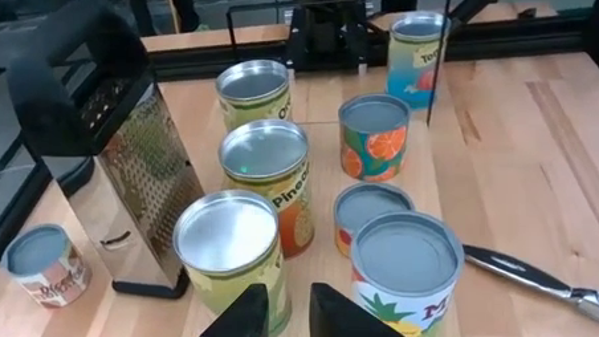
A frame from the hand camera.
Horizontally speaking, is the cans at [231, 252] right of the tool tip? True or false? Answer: False
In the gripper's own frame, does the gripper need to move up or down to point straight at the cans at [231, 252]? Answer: Down.
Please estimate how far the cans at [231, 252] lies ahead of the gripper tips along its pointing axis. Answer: Approx. 14.4 cm.
